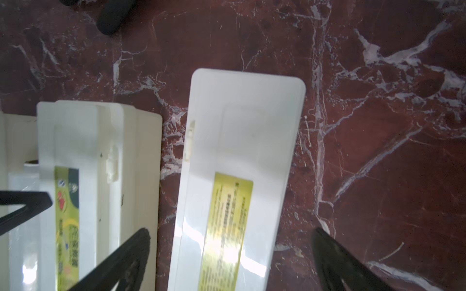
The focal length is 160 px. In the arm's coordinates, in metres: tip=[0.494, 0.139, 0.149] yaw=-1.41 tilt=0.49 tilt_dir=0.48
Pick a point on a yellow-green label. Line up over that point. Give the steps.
Yellow-green label: pixel (67, 176)
Spot straight below the gripper: (246, 183)
Error right in the image: about -0.176 m
Error up in the image: about 0.018 m
Image right, in the arm's axes = (cos(yaw), sin(yaw)) = (cos(-1.41), sin(-1.41)) = (0.160, -0.987)
Image up, in the arm's axes = (-sin(yaw), cos(yaw)) = (0.987, 0.160)
Move = error right * image right + error up * image up = -0.176 * (0.160, -0.987) + 0.018 * (0.987, 0.160) = (-0.010, 0.177) m
Target = tip + move = (0.494, 0.139) + (-0.010, 0.177) = (0.484, 0.316) m
Length of the move = sqrt((-0.010)^2 + 0.177^2) = 0.177 m
Lined up before the move (within 0.02 m)? 0.177 >= 0.02, so no
